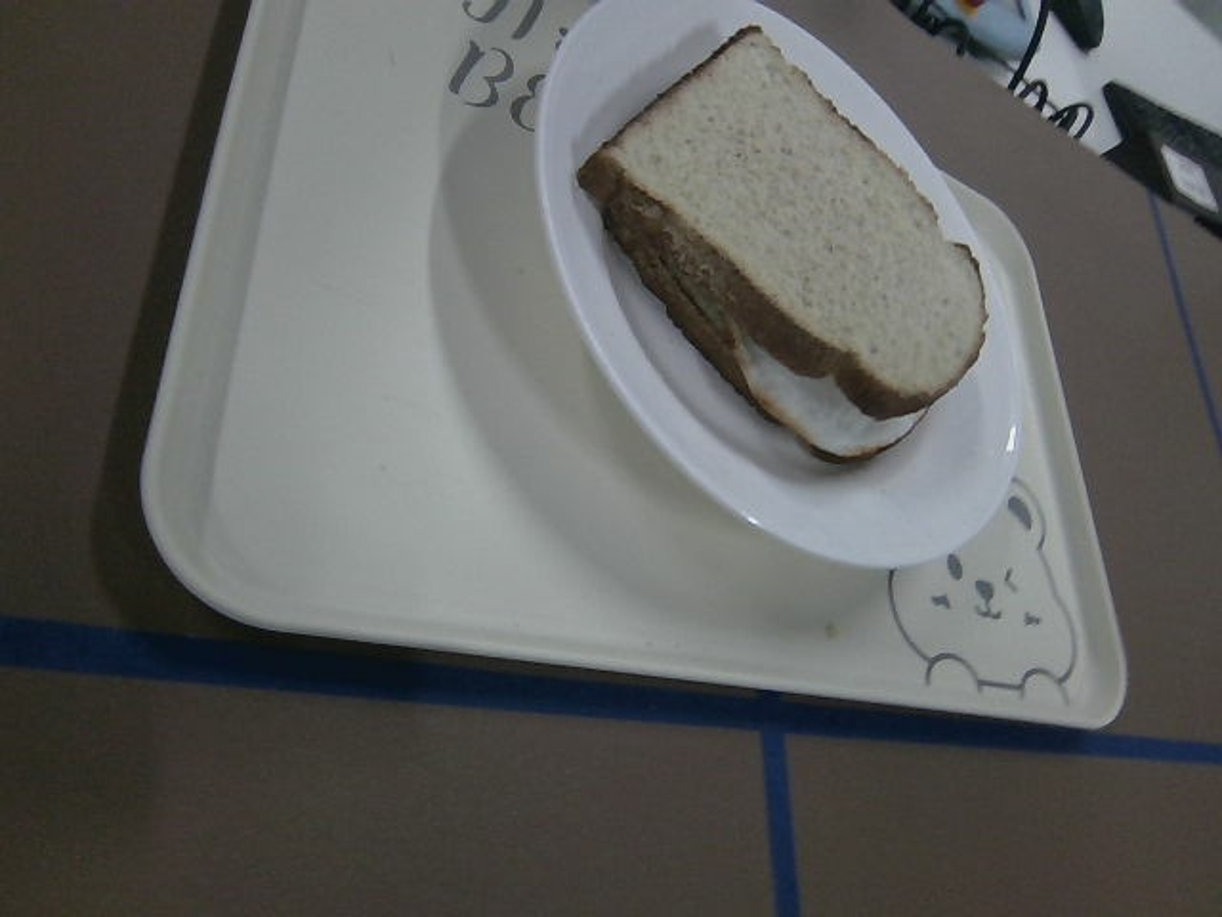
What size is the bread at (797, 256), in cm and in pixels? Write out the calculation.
Real span ≈ 13.0 cm
Opposite edges: (657, 99), (929, 404)
Span in pixels = √((929 − 657)² + (404 − 99)²) = 409 px
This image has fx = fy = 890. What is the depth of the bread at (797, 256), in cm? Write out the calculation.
Distance from the camera = focal length × real span / span in pixels = 890 × 13.0 / 409 = 28.3 cm
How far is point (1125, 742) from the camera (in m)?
0.33
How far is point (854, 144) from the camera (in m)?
0.31
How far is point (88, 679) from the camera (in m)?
0.20
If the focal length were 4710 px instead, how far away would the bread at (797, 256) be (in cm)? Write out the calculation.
Distance from the camera = focal length × real span / span in pixels = 4710 × 13.0 / 409 = 149.7 cm
